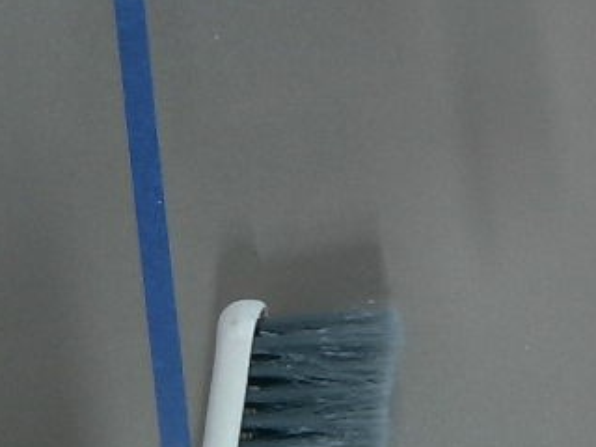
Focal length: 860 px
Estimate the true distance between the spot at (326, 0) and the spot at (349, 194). 6.8 cm.
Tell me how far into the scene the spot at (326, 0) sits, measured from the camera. 29.8 cm.
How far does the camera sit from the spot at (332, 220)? 30.1 cm.
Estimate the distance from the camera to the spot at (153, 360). 30.0 cm.
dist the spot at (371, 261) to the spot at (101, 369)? 9.8 cm.
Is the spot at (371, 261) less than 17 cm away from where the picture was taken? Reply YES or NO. NO.
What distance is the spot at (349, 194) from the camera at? 30.1 cm.
